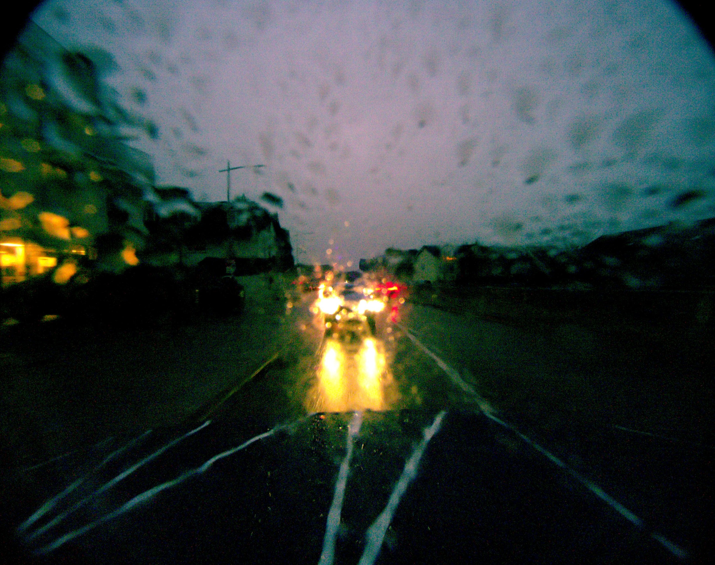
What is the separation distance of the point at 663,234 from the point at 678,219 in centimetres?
453

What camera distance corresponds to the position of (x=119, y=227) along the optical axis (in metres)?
12.8

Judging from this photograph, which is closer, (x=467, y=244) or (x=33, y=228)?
(x=33, y=228)

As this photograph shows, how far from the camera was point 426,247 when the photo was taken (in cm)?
5618

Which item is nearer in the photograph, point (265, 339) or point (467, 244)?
point (265, 339)

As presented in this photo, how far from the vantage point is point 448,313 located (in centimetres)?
1240

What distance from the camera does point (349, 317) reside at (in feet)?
26.8

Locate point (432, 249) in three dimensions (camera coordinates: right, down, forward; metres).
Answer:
(16.32, -7.86, 55.28)

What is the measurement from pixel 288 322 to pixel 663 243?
4136 cm

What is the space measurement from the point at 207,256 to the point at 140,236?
10.7m

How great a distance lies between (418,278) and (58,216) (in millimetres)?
56927

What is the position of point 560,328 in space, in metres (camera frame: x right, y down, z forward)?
(5.79, 1.25, 7.22)

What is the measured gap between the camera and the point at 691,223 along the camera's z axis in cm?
2868

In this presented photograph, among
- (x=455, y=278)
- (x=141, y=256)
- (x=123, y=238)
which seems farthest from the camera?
(x=455, y=278)

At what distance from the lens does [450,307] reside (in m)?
13.7

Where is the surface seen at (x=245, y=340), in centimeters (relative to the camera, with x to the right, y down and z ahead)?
(-322, 158, 716)

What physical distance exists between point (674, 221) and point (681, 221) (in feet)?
2.68

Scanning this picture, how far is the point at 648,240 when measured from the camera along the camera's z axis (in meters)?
30.0

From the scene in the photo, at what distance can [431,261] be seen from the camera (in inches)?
2159

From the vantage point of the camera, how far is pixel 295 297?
22.7 meters

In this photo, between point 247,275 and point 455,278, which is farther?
point 455,278

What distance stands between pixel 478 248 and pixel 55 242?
4983 centimetres

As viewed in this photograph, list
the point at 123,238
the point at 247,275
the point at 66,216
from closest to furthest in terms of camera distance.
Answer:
the point at 66,216, the point at 123,238, the point at 247,275
